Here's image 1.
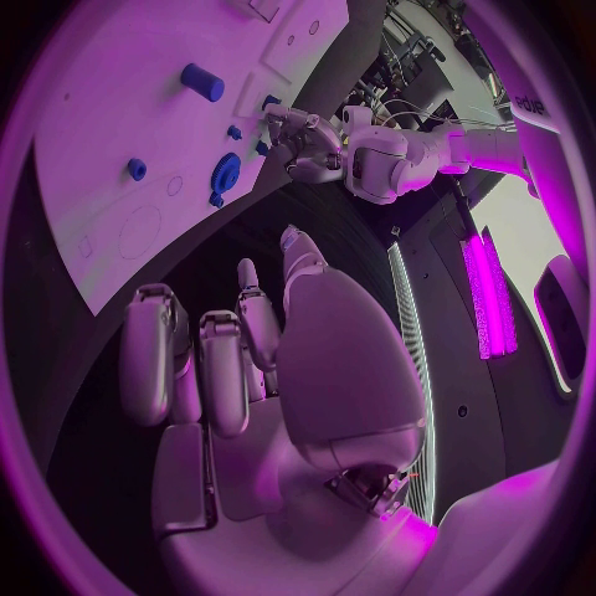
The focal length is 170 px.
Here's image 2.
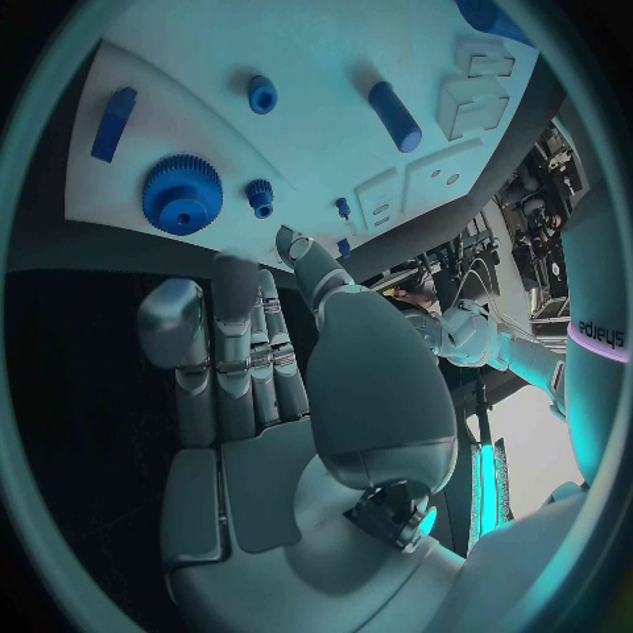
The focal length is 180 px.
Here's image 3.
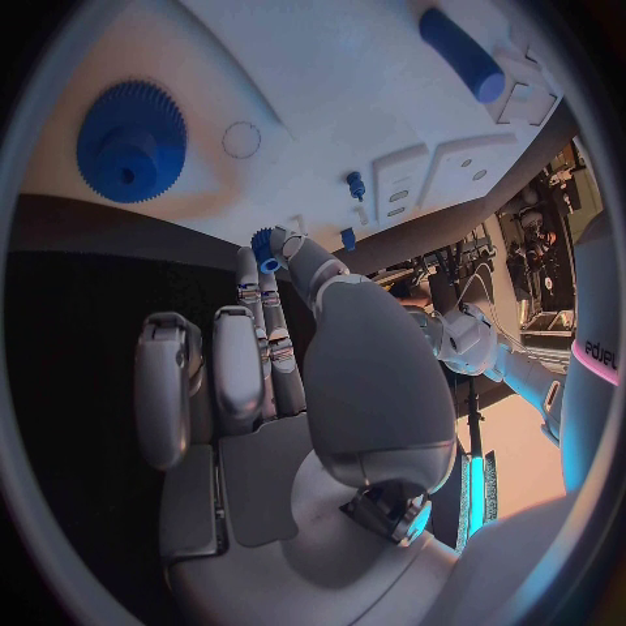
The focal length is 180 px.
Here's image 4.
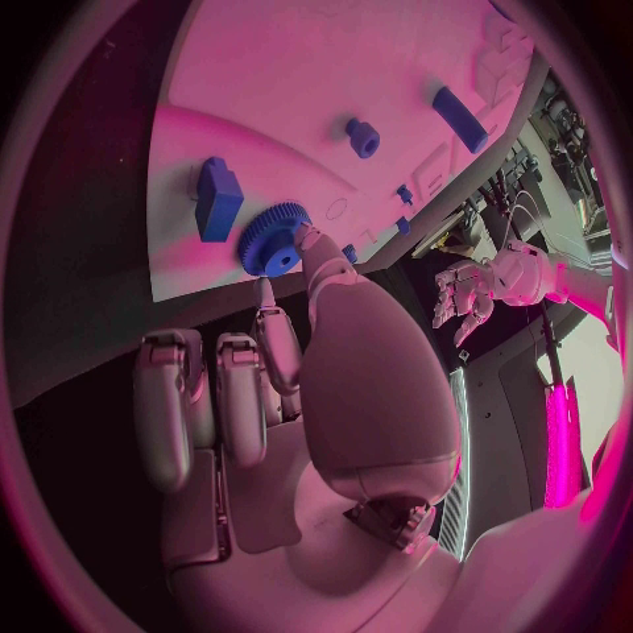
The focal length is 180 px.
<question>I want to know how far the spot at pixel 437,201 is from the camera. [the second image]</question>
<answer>Depth: 9.3 inches.</answer>
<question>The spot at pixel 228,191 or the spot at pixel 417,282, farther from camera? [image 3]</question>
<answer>The spot at pixel 417,282 is more distant.</answer>
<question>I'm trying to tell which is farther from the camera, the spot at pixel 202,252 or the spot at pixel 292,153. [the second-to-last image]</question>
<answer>That would be the spot at pixel 202,252.</answer>
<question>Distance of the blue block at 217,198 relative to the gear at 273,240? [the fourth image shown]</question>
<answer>Approximately 2.5 inches.</answer>
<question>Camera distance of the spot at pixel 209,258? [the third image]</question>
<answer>Roughly 8.3 inches from the viewpoint.</answer>
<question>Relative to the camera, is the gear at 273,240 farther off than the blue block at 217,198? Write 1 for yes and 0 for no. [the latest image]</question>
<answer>1</answer>
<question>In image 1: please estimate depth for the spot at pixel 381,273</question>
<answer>Roughly 81.4 inches from the viewpoint.</answer>
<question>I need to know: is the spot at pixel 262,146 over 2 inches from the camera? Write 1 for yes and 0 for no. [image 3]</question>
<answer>1</answer>
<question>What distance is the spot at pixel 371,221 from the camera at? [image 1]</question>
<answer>Somewhere near 93.3 inches.</answer>
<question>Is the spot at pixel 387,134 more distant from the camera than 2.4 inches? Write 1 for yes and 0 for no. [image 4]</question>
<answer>1</answer>
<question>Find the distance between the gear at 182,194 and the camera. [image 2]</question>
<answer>Around 3.4 inches.</answer>
